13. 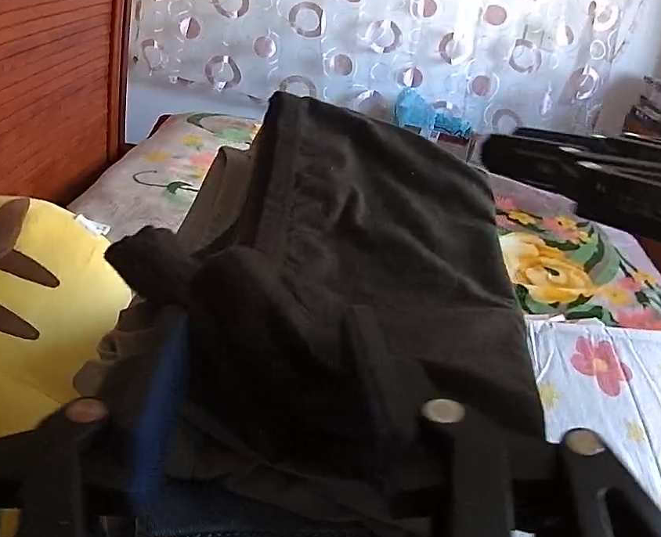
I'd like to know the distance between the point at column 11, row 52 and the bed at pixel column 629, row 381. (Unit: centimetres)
81.5

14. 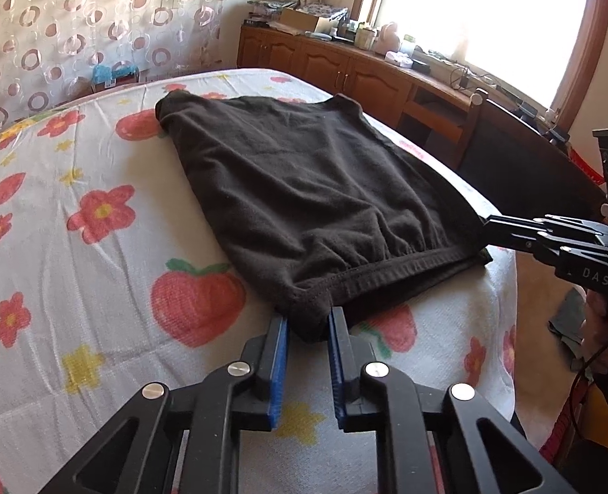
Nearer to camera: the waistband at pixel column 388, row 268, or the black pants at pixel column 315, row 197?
waistband

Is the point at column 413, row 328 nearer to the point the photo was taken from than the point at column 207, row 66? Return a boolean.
True

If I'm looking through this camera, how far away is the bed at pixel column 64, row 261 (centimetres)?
11.7

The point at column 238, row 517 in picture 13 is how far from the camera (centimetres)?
12.2

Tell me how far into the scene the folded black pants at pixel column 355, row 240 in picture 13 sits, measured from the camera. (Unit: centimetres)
19.3

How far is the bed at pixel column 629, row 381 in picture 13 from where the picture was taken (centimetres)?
31.7

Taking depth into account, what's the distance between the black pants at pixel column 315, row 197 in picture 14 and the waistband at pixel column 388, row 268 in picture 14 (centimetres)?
6.0

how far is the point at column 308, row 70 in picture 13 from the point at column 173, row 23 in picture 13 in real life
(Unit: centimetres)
57.4

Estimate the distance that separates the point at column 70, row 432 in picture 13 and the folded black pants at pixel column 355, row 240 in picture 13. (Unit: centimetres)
14.0

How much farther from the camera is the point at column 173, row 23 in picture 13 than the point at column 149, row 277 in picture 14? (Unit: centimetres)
152.6

